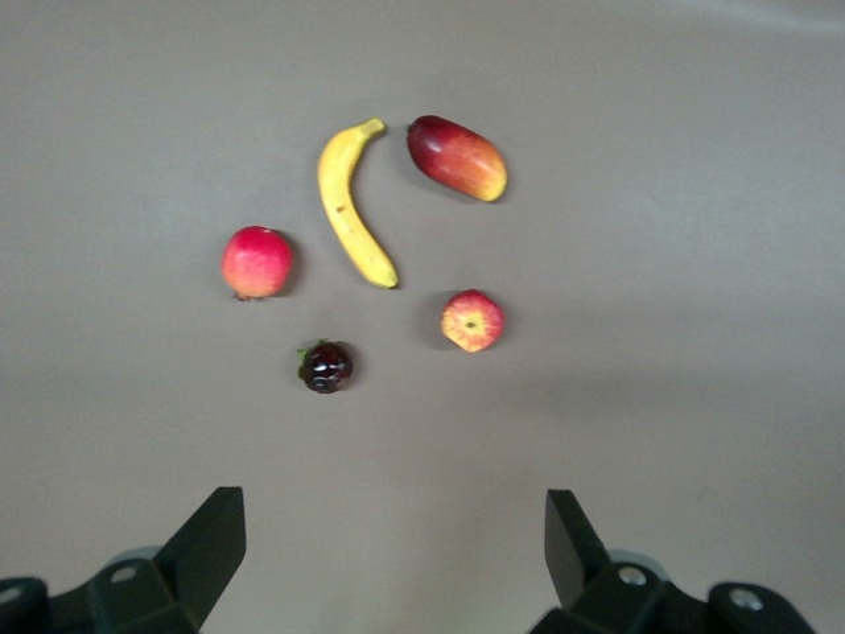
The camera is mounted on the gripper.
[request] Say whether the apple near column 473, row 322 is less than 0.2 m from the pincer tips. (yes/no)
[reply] no
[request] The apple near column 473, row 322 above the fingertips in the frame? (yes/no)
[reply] yes
